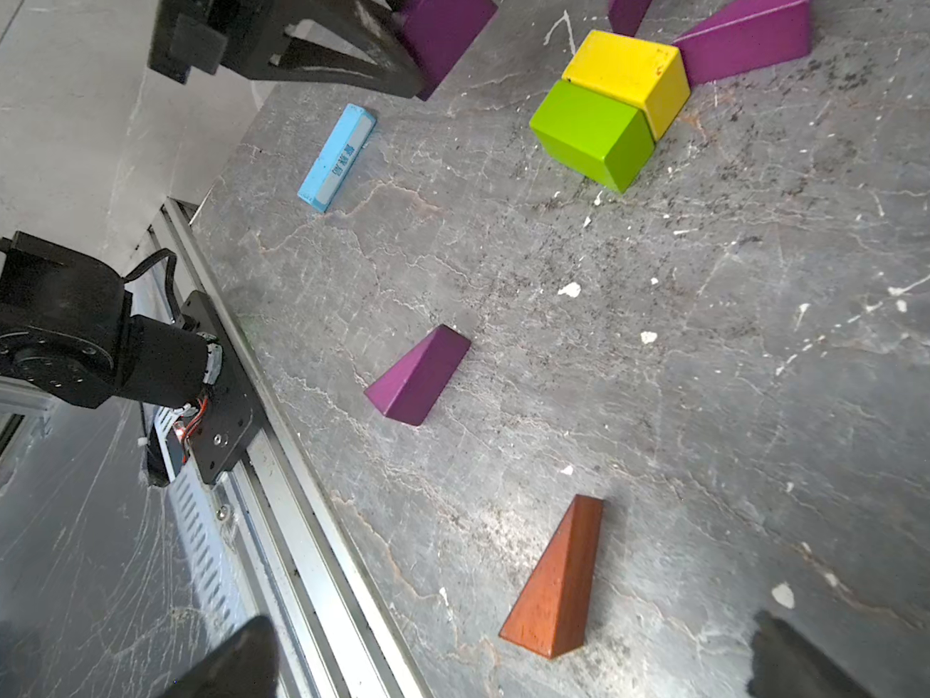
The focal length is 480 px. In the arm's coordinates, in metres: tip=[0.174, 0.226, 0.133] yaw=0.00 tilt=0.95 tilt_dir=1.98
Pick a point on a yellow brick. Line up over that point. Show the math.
Yellow brick: pixel (627, 69)
Going straight down, the gripper lands at: (671, 603)
Gap right in the picture ≈ 0.010 m, ignoring height (the point only appears left of the landing spot because of the viewpoint)
Gap up in the picture ≈ 0.234 m
Picture right, in the arm's axes = (cos(yaw), sin(yaw)) = (cos(0.00), sin(0.00)) = (1.000, 0.000)
Picture up, in the arm's axes = (-sin(yaw), cos(yaw)) = (0.000, 1.000)
Move = gap right · picture right + gap up · picture up = 0.010 · (1.000, 0.000) + 0.234 · (0.000, 1.000) = (0.010, 0.234) m
New position = tip + move = (0.174, 0.226) + (0.010, 0.234) = (0.184, 0.460) m
Distance to move = √(0.010² + 0.234²) = 0.234 m
Lined up to begin with (within 0.02 m)? 0.234 ≥ 0.02, so no
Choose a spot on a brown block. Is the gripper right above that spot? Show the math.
Brown block: pixel (545, 624)
Going straight down, the gripper lands at: (671, 603)
Gap right in the picture ≈ -0.043 m
Gap up in the picture ≈ -0.007 m
Picture right, in the arm's axes = (cos(yaw), sin(yaw)) = (cos(0.00), sin(0.00)) = (1.000, 0.000)
Picture up, in the arm's axes = (-sin(yaw), cos(yaw)) = (0.000, 1.000)
Move = gap right · picture right + gap up · picture up = -0.043 · (1.000, 0.000) + (-0.007) · (0.000, 1.000) = (-0.043, -0.007) m
New position = tip + move = (0.174, 0.226) + (-0.043, -0.007) = (0.131, 0.219) m
Distance to move = √((-0.043)² + (-0.007)²) = 0.044 m
Lined up (within 0.02 m)? 0.044 ≥ 0.02, so no
